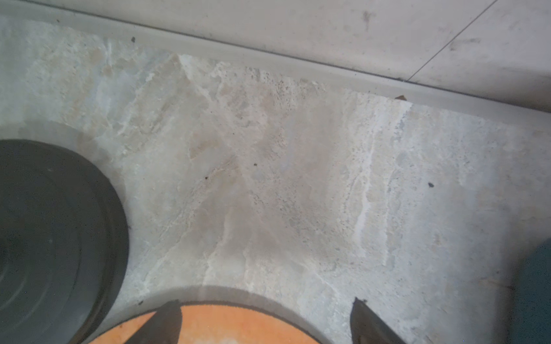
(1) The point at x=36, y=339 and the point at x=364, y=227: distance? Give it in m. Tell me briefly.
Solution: Taking depth into account, the point at x=36, y=339 and the point at x=364, y=227 are 0.185 m apart.
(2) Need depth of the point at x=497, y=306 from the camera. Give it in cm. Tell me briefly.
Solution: Looking through the camera, the point at x=497, y=306 is about 13.5 cm away.
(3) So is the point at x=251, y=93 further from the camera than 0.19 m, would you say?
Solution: no
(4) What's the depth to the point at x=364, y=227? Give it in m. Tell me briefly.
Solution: Seen from the camera, the point at x=364, y=227 lies at a depth of 0.133 m.
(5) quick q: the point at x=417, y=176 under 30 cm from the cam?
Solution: yes
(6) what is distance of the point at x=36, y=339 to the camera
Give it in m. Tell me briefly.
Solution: From the viewpoint of this photo, the point at x=36, y=339 is 0.105 m away.
